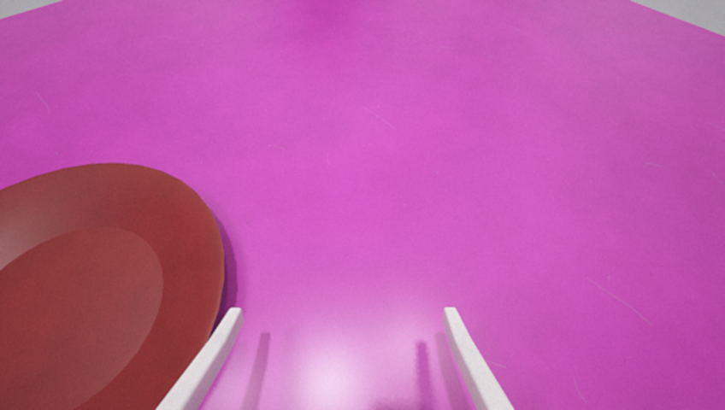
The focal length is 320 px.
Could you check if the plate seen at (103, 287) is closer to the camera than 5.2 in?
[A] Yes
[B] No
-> [B] No
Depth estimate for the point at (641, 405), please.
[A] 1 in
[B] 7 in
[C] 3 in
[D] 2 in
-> [B] 7 in
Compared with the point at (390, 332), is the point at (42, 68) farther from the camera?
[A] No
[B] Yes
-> [B] Yes
